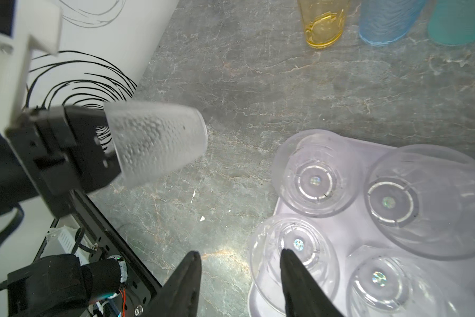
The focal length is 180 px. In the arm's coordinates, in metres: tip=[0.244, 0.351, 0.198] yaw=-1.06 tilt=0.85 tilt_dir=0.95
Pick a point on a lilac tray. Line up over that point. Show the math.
Lilac tray: at (351, 230)
Where the gripper would land: (294, 229)
Error right in the image ≈ 0.070 m
Error up in the image ≈ 0.001 m
Image right, in the arm's axes = (cos(yaw), sin(yaw)) = (cos(-1.06), sin(-1.06)) = (0.489, -0.872)
Image up, in the arm's axes = (-sin(yaw), cos(yaw)) = (0.872, 0.489)
Move = error right · image right + error up · image up = 0.070 · (0.489, -0.872) + 0.001 · (0.872, 0.489) = (0.035, -0.061) m
New position = tip + move = (0.244, 0.351) + (0.035, -0.061) = (0.279, 0.290) m
Length of the move = √(0.035² + (-0.061)²) = 0.070 m
Lined up already (within 0.02 m)? 0.070 ≥ 0.02, so no
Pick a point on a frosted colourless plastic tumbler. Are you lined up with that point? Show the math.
Frosted colourless plastic tumbler: at (432, 193)
Where the gripper would land: (294, 229)
Error right in the image ≈ 0.160 m
Error up in the image ≈ 0.041 m
Image right, in the arm's axes = (cos(yaw), sin(yaw)) = (cos(-1.06), sin(-1.06)) = (0.489, -0.872)
Image up, in the arm's axes = (-sin(yaw), cos(yaw)) = (0.872, 0.489)
Move = error right · image right + error up · image up = 0.160 · (0.489, -0.872) + 0.041 · (0.872, 0.489) = (0.114, -0.119) m
New position = tip + move = (0.244, 0.351) + (0.114, -0.119) = (0.358, 0.232) m
Length of the move = √(0.114² + (-0.119)²) = 0.165 m
Lined up (within 0.02 m)? 0.165 ≥ 0.02, so no
